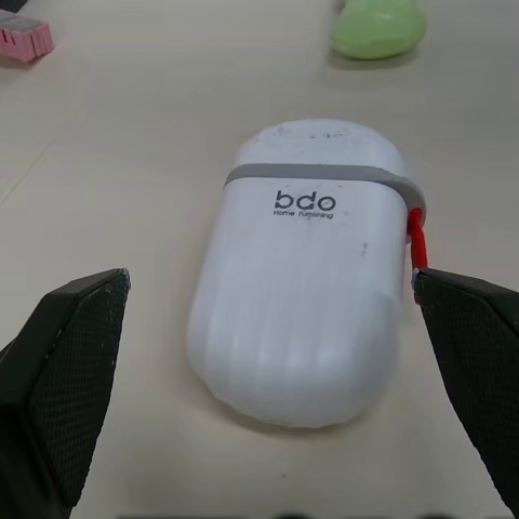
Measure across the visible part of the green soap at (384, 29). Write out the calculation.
Real size: about 5.2 cm
Endpoints: (333, 29), (425, 29)
Size in pixels = 425 - 333 = 92 px
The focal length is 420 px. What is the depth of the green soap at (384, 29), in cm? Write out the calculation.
Depth = focal length * real size / size in pixels = 420 * 5.2 / 92 = 23.7 cm
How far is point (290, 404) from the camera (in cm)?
11.3
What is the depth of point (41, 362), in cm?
6.1
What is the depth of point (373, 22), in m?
0.227
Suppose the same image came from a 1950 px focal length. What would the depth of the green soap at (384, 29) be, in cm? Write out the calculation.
Depth = focal length * real size / size in pixels = 1950 * 5.2 / 92 = 110.2 cm
